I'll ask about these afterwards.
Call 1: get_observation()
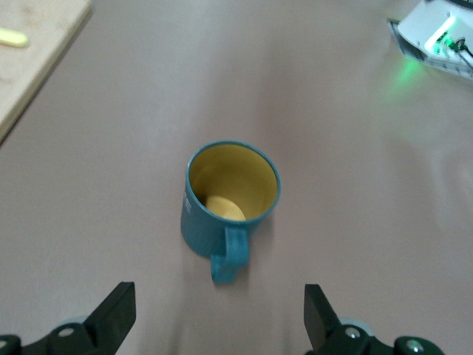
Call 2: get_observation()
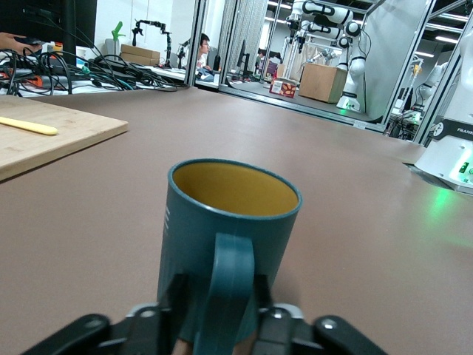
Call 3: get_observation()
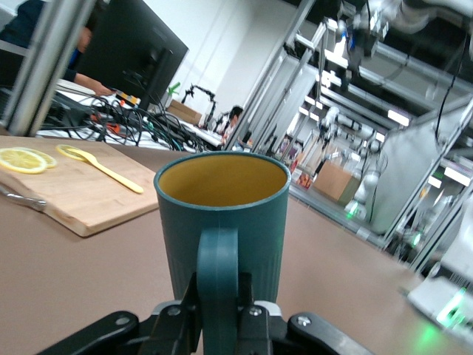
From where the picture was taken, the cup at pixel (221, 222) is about 12.8 cm away.
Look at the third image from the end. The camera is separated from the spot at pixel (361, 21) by 77.5 cm.
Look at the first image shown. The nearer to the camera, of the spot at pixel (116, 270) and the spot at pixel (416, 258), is the spot at pixel (116, 270).
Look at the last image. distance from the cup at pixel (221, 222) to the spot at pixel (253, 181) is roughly 6.9 cm
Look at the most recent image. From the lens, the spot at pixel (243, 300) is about 12.8 cm away.
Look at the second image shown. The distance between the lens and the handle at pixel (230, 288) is 11.8 cm.
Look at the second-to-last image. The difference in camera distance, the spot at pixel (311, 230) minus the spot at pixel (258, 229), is 21.3 cm.
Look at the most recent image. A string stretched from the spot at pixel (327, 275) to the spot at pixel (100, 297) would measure 54.5 cm.
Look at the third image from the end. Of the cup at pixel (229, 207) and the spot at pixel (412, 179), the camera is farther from the spot at pixel (412, 179).
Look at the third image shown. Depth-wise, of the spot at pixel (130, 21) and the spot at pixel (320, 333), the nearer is the spot at pixel (320, 333).
